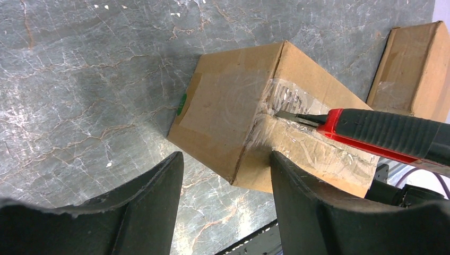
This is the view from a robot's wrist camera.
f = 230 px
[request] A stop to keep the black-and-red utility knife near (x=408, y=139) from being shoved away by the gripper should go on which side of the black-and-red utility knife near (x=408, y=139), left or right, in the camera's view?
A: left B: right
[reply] B
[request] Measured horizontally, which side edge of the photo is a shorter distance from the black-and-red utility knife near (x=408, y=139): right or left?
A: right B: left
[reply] A
